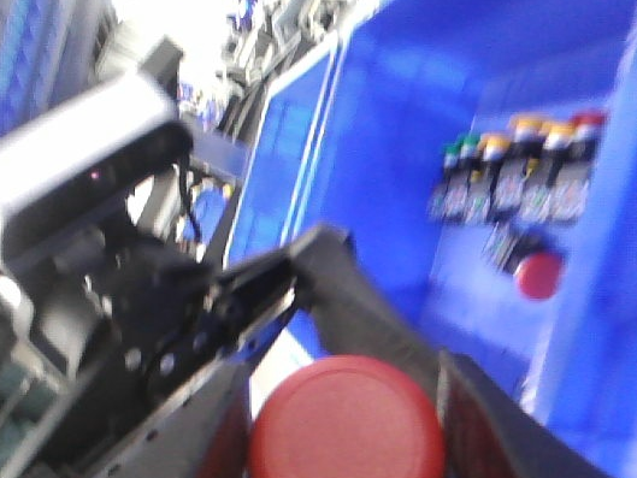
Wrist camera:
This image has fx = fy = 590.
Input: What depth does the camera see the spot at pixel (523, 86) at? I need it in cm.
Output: ~56.6 centimeters
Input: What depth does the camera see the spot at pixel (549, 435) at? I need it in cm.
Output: ~8.3 centimeters
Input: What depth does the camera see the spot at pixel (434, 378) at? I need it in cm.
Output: ~18.1 centimeters
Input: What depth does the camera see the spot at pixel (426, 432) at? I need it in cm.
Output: ~10.3 centimeters
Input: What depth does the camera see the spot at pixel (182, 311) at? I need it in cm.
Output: ~21.3 centimeters
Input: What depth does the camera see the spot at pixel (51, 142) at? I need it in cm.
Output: ~17.9 centimeters
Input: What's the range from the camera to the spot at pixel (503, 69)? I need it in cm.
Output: ~58.5 centimeters
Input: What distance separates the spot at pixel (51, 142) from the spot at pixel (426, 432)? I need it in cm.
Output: ~13.9 centimeters
